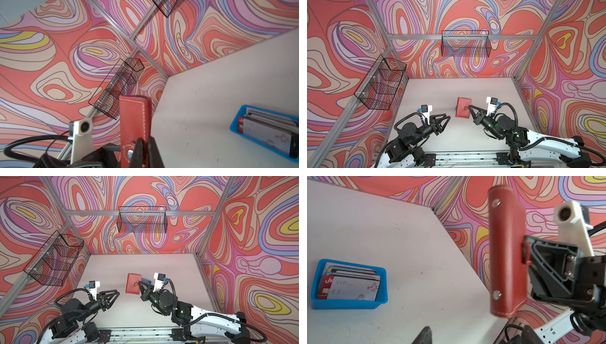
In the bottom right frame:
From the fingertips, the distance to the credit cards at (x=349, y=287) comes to 36.5 centimeters.
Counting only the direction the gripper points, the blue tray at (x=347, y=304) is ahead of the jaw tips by 18.6 centimeters.
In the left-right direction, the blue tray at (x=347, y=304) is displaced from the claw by 25.9 centimeters to the left.
